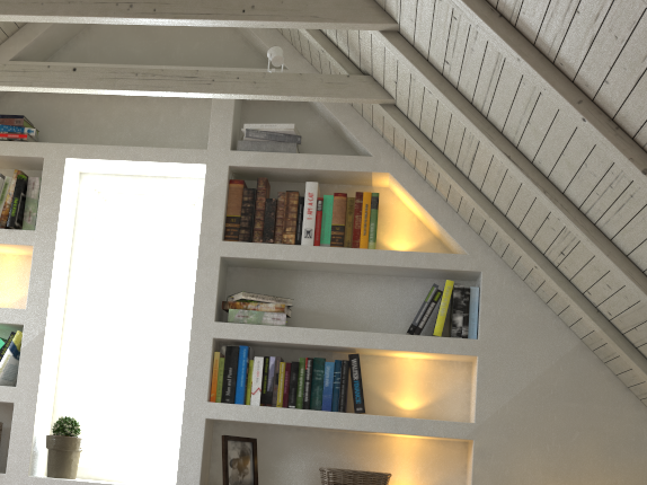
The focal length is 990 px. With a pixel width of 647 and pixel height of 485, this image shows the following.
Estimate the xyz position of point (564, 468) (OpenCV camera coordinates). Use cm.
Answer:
(90, 85, 374)

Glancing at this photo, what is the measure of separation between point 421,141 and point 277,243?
80 cm

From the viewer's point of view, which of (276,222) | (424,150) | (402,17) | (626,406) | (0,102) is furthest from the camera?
(0,102)

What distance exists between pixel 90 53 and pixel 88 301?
1.12m

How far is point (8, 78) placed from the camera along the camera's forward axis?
3644 millimetres

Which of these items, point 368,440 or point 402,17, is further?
point 368,440

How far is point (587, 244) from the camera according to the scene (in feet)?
9.42

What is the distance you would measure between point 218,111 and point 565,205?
1.75 meters

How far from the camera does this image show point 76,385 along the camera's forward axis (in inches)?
165

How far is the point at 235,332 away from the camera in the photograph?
392 centimetres

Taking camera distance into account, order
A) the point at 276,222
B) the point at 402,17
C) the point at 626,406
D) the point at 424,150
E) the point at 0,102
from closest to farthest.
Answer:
1. the point at 402,17
2. the point at 424,150
3. the point at 626,406
4. the point at 276,222
5. the point at 0,102

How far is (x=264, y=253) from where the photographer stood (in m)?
3.99

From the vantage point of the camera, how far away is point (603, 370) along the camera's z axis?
3.82 metres

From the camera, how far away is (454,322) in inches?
154

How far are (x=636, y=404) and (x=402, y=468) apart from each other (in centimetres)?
92

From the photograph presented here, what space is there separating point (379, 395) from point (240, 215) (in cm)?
93

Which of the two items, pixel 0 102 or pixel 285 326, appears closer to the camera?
pixel 285 326

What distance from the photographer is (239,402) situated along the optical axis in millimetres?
3898

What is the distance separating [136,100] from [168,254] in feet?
2.27

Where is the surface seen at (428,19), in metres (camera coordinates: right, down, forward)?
(0.28, -0.60, 2.74)

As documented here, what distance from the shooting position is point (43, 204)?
4.09m

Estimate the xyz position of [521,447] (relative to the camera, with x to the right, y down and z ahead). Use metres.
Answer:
(0.74, 0.77, 3.77)
